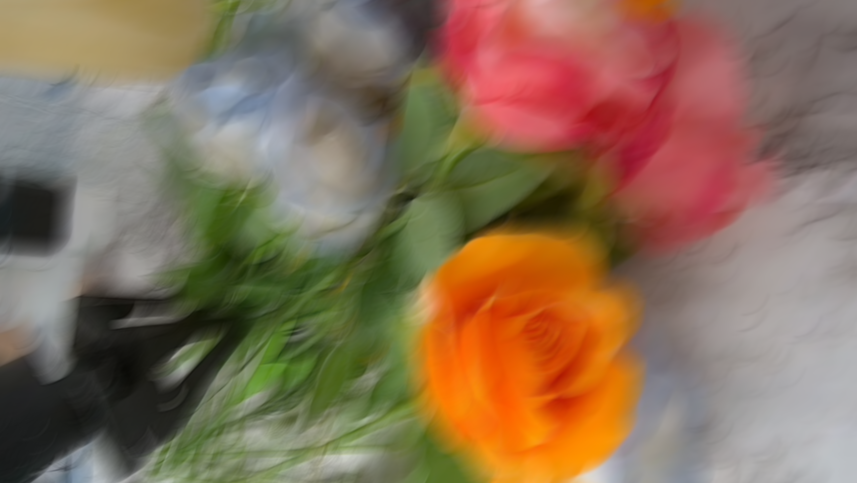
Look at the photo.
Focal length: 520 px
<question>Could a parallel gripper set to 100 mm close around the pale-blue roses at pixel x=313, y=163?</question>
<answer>Yes</answer>
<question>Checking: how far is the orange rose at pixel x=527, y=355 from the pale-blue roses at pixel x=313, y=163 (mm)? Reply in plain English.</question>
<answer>distance from the orange rose at pixel x=527, y=355 to the pale-blue roses at pixel x=313, y=163 is roughly 123 mm</answer>
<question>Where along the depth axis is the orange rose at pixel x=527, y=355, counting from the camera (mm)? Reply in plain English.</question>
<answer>Seen from the camera, the orange rose at pixel x=527, y=355 lies at a depth of 157 mm.</answer>
